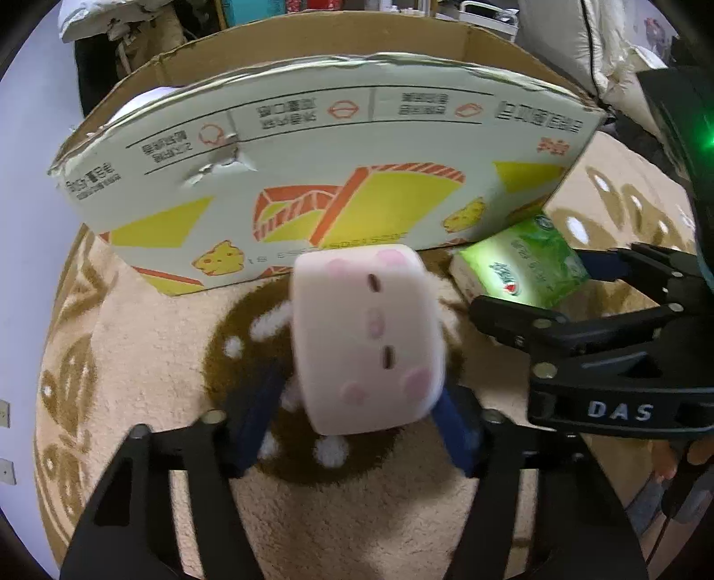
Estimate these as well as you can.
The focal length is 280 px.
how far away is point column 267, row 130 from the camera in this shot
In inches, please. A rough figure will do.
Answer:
Around 3 in
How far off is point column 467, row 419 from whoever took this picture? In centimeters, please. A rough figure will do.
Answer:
Around 7 cm
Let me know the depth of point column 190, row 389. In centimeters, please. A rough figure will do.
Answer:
Around 12 cm
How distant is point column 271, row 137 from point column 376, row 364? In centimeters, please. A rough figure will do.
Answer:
Around 8 cm
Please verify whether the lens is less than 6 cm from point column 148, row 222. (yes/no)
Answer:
No
